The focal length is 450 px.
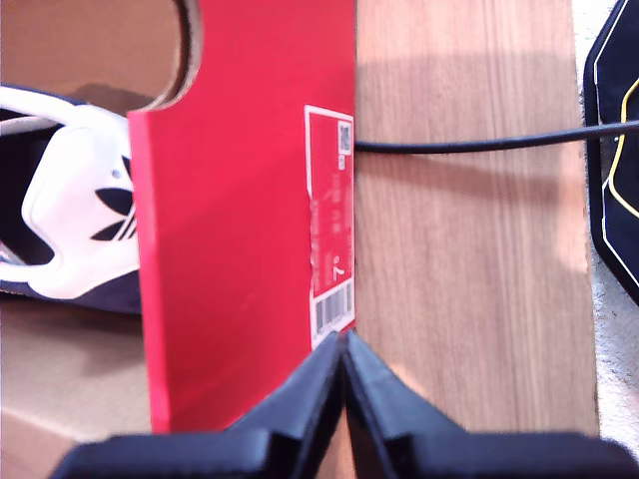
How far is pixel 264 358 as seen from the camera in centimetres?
13.7

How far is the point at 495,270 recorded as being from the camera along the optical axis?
7.06 inches

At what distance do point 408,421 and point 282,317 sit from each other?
7.1 centimetres

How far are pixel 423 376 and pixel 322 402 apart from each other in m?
0.116

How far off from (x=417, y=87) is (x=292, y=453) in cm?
15.8

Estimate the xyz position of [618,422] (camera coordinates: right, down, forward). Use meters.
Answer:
(0.490, 0.297, 0.772)

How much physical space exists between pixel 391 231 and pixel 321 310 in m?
0.050

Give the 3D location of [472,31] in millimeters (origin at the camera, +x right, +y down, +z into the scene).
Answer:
(54, -84, 175)

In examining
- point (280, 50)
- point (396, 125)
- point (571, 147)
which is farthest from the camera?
point (396, 125)

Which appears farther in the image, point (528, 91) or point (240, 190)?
point (528, 91)

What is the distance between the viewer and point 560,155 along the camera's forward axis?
0.165 metres

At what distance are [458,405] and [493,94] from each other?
0.417 ft

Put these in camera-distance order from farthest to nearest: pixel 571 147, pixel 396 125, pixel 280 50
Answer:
pixel 396 125 → pixel 571 147 → pixel 280 50

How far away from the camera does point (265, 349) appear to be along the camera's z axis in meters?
0.137

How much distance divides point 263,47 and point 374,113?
7.9cm

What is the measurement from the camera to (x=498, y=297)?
0.180 meters

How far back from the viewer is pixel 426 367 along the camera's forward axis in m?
0.196

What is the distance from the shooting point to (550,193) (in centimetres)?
16.8

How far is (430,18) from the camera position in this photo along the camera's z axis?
0.594 ft

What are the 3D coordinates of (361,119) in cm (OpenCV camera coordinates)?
(1.4, -5.7, 19.8)

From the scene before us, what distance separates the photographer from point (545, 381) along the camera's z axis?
0.175 m

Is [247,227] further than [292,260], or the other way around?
[292,260]

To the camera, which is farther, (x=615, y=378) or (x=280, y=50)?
(x=615, y=378)
